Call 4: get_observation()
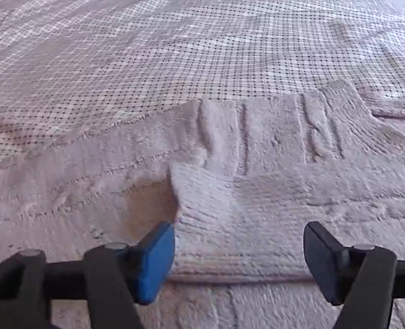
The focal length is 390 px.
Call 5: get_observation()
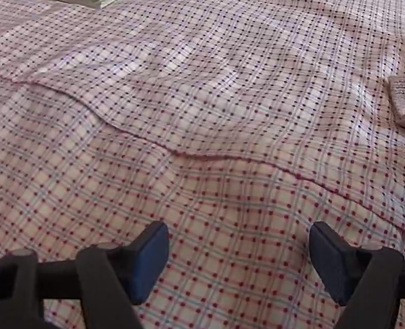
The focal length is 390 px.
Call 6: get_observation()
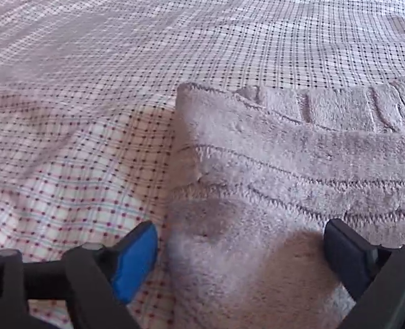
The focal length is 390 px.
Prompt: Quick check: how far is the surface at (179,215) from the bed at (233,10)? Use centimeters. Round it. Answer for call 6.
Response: 33

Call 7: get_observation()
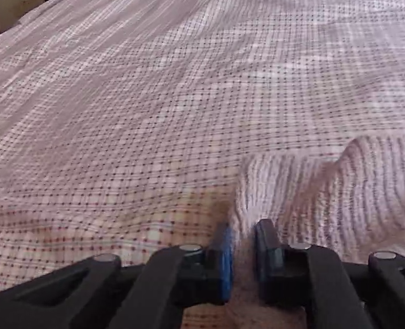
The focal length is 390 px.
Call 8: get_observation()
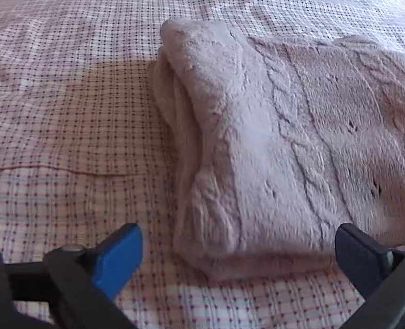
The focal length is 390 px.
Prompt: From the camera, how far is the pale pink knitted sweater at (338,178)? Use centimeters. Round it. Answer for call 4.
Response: 24

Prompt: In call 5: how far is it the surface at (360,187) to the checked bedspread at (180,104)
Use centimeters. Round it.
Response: 12

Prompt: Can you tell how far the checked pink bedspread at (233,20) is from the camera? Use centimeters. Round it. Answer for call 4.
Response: 51

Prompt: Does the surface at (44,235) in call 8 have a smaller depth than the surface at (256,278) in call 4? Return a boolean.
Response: False

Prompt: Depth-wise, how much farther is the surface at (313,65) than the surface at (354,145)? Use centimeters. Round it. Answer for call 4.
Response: 12

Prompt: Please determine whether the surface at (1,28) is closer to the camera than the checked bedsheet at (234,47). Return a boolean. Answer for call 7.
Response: False

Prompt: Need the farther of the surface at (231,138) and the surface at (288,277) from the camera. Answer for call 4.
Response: surface at (231,138)

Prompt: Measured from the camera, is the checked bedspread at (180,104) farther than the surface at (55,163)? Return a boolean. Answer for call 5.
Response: True

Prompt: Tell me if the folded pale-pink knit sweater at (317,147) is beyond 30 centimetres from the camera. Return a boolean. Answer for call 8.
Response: False

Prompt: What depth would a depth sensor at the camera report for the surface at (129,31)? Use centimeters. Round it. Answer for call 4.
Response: 49

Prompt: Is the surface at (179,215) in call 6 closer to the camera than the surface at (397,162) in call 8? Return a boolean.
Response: True

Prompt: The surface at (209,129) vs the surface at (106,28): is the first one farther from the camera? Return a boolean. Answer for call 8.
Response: False

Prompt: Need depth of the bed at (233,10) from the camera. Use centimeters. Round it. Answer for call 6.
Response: 43

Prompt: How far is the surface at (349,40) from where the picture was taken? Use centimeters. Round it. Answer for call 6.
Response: 36

